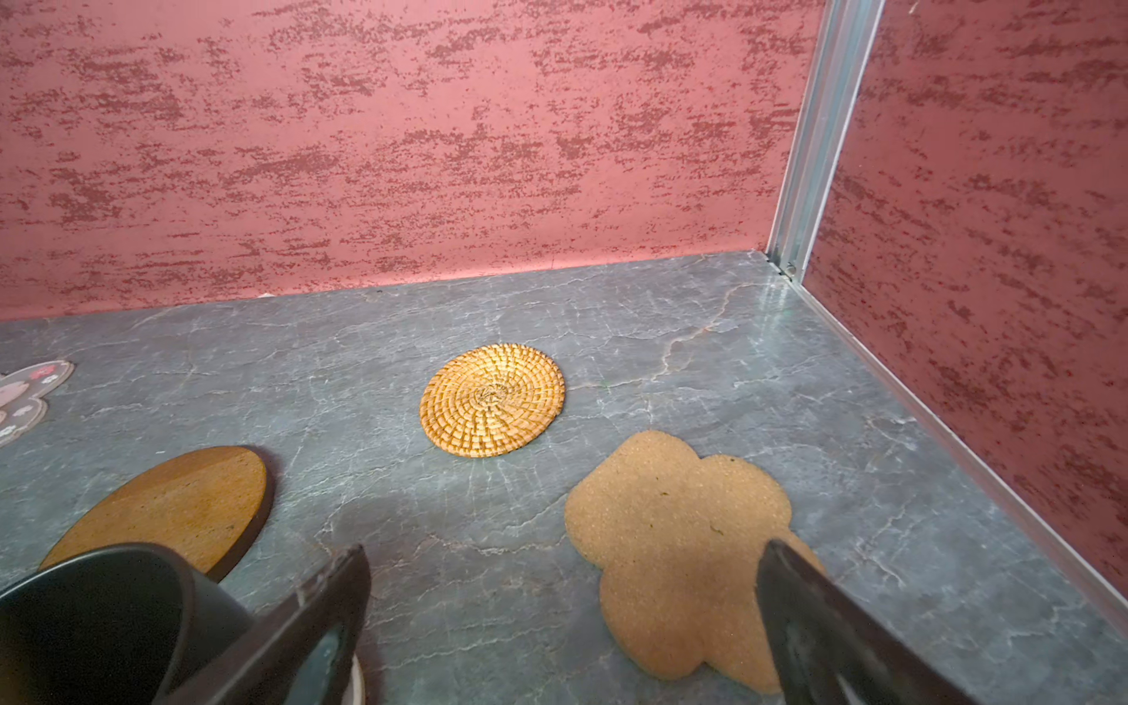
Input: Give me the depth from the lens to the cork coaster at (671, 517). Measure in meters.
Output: 0.213 m from the camera.
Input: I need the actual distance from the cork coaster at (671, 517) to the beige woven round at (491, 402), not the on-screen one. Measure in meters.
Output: It comes to 0.141 m.
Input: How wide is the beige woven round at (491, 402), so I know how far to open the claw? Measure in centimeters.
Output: Around 10.6 cm, I'd say.
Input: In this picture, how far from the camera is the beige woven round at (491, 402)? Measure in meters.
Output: Looks like 0.288 m.
